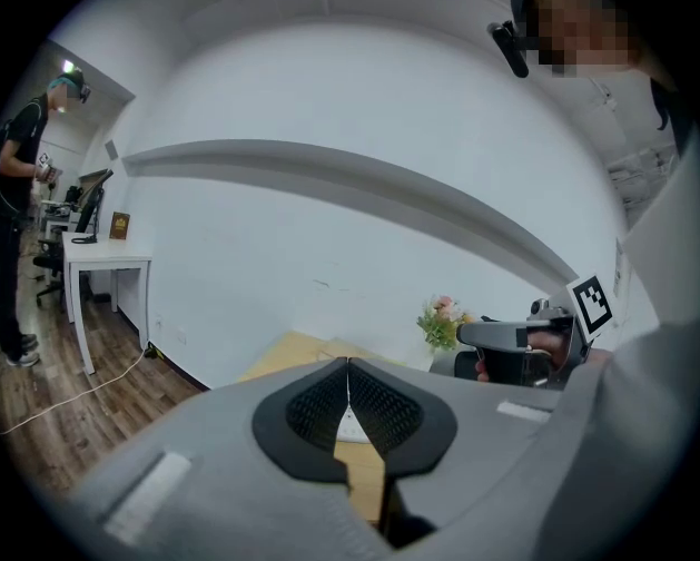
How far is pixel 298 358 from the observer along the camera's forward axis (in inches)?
22.17

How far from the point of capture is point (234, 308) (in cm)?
76.4

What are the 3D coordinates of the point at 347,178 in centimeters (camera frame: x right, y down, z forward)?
(-0.9, -45.8, 68.3)

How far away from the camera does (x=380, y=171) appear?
598 millimetres

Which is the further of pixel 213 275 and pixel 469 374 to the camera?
pixel 213 275

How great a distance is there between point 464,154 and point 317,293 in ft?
2.815

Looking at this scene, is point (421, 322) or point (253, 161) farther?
point (253, 161)

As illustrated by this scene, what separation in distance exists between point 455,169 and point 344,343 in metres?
0.831

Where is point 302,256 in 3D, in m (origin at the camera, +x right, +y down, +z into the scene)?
(-0.213, -0.106, 0.725)

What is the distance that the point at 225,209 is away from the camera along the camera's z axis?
0.721 metres

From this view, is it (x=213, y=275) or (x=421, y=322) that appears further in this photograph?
(x=213, y=275)

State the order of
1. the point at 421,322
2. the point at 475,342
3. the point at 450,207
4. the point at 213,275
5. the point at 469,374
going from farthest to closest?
the point at 213,275, the point at 450,207, the point at 469,374, the point at 421,322, the point at 475,342

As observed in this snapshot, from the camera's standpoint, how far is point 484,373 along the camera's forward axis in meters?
0.164

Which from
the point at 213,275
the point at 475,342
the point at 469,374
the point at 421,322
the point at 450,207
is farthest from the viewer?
the point at 213,275

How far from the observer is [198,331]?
2.595 ft

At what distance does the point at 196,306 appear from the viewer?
30.60 inches

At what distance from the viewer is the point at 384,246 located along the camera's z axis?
707 millimetres

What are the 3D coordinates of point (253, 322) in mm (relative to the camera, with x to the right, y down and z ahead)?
(-485, 212, 764)

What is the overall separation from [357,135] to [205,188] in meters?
0.891

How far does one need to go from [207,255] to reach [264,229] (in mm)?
387

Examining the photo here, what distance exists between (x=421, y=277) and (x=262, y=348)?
85.1 centimetres

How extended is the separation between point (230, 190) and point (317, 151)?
0.522 m

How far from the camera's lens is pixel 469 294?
0.706 meters
